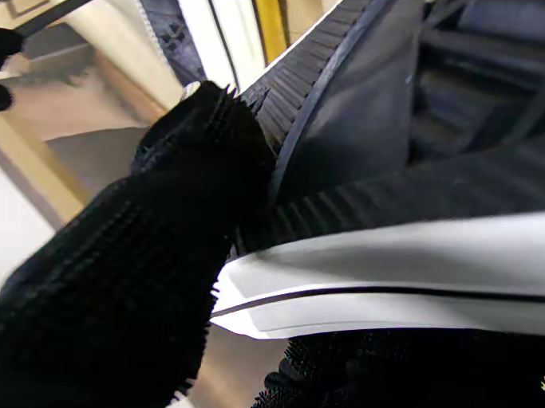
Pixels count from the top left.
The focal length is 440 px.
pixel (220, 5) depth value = 21.0 centimetres.
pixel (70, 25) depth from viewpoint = 78.5 centimetres.
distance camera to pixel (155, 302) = 6.9 centimetres.
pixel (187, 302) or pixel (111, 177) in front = Pixel (187, 302).
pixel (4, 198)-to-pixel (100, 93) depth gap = 12.0 centimetres.
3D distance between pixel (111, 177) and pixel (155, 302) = 61.3 centimetres.
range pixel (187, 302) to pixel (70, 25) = 83.5 centimetres.
